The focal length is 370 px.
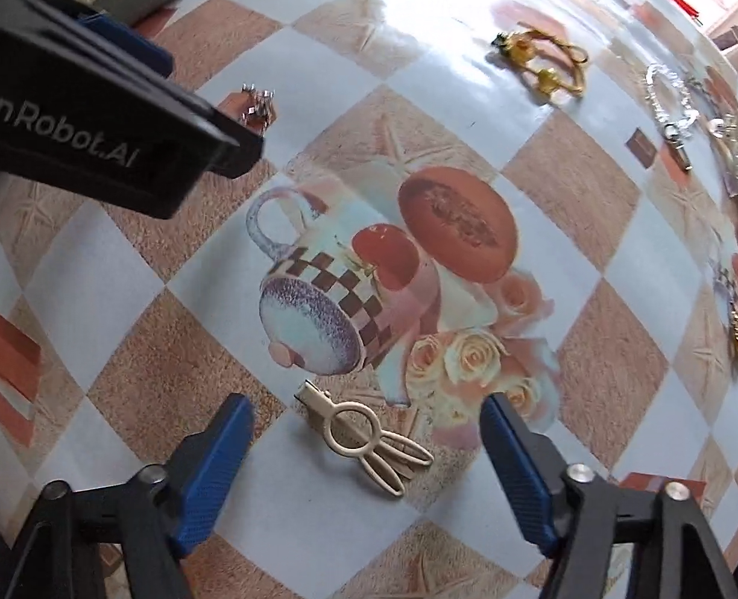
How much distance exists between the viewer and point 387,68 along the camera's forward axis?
14.8cm

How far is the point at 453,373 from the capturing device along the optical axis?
0.130 meters

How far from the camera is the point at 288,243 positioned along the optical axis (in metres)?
0.132

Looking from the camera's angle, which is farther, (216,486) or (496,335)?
(496,335)

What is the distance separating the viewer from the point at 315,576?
4.51 inches

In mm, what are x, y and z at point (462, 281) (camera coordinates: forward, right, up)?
(136, 35, 7)

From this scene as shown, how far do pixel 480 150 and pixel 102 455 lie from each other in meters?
0.206

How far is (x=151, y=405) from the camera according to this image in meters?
0.120

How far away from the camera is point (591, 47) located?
0.165 meters

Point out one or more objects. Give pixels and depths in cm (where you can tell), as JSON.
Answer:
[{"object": "gold bracelet", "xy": [544, 61]}, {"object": "silver earrings", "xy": [256, 103], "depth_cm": 14.0}]

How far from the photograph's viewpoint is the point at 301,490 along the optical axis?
0.120 meters

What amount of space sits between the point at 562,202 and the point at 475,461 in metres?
0.115

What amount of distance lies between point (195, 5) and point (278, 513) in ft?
0.870

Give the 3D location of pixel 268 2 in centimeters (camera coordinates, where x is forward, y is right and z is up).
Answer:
(15.2, -5.5, 16.6)

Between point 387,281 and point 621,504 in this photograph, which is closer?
point 621,504

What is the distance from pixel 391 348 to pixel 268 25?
0.172 meters

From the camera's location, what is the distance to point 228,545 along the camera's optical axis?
0.373ft
